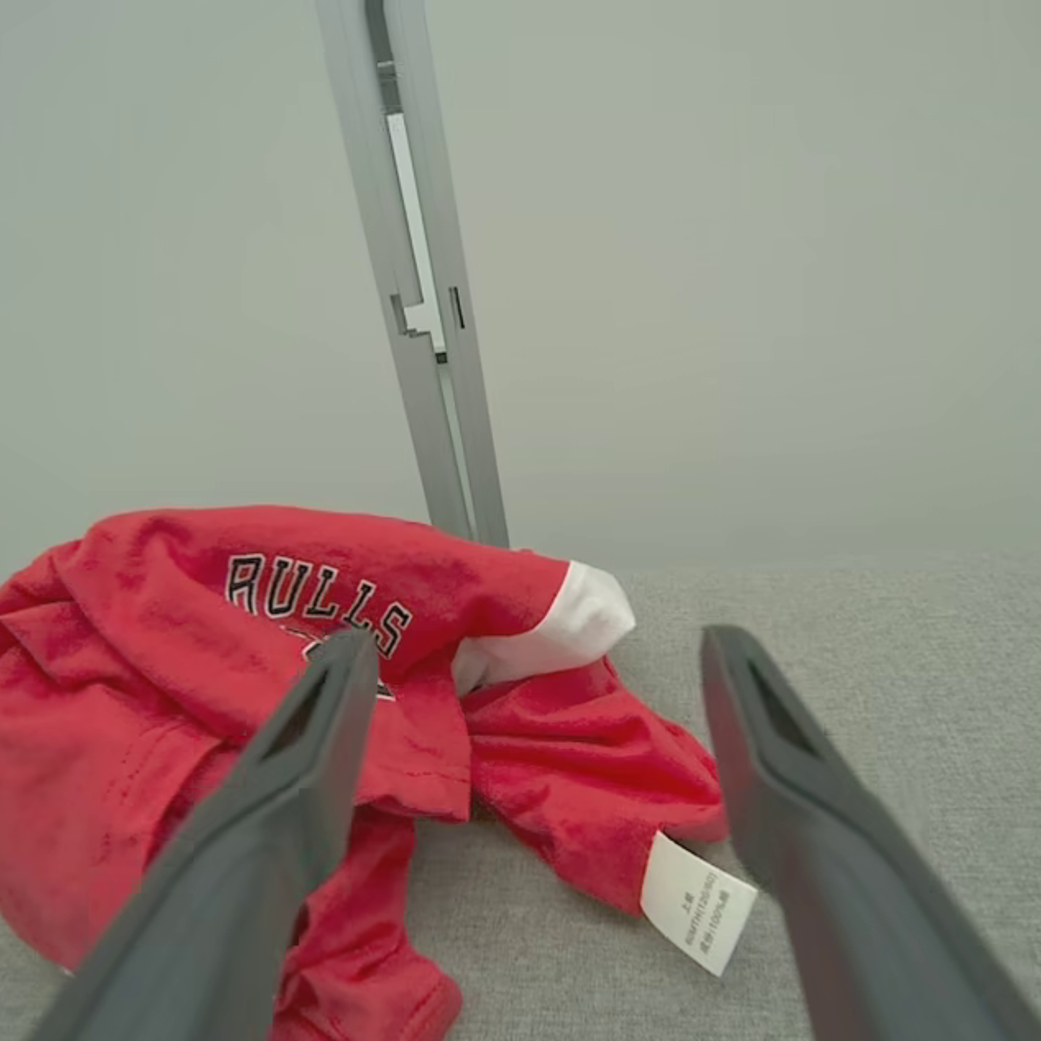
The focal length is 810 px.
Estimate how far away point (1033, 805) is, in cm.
26.6
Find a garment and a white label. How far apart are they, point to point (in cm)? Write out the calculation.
Garment: pixel (133, 654), depth ≈ 22.6 cm
White label: pixel (695, 897), depth ≈ 22.1 cm
Offset across the image ≈ 16.9 cm
Depth offset = 22.6 - 22.1 = 0.5 cm
Total distance = sqrt(offset across the image^2 + depth offset^2) = sqrt(16.9^2 + 0.5^2) = 16.9 cm
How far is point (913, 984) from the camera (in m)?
0.063
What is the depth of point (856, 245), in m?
0.640
